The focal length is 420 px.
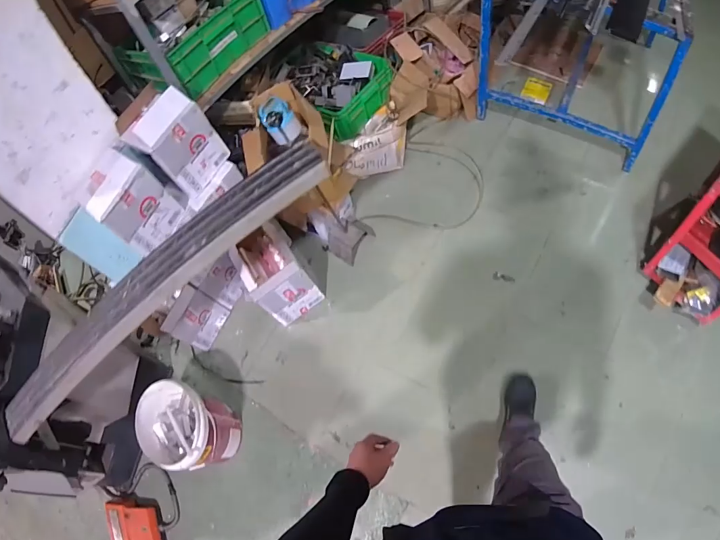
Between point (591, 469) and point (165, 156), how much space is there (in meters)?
1.78

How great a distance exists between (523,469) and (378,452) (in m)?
0.33

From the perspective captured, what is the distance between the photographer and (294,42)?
2051 millimetres

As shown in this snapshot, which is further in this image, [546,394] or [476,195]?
[476,195]

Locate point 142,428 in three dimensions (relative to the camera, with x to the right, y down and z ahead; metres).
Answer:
(-0.810, 0.553, 1.281)

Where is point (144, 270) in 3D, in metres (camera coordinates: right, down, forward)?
(-0.483, 0.001, 0.836)

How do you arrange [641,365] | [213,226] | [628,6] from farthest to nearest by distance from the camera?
[641,365] → [628,6] → [213,226]

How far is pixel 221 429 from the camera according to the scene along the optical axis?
1371mm

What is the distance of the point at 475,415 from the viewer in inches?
54.44

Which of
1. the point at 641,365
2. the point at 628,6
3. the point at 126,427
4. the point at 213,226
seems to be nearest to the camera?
the point at 213,226

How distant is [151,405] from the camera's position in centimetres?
134.8

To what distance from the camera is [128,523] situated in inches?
52.11

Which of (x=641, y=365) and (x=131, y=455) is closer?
(x=641, y=365)

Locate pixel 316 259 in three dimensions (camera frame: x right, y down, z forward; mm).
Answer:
(-189, -44, 1805)

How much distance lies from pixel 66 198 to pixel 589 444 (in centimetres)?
200.7

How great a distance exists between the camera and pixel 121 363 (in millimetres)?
1300

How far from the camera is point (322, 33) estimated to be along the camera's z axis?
2017 millimetres

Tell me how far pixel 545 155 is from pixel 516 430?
128.2 centimetres

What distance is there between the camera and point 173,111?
3.692ft

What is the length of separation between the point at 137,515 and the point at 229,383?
2.475ft

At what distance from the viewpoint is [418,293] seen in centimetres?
165.8

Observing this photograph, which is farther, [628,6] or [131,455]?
[131,455]

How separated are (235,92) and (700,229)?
194.4cm
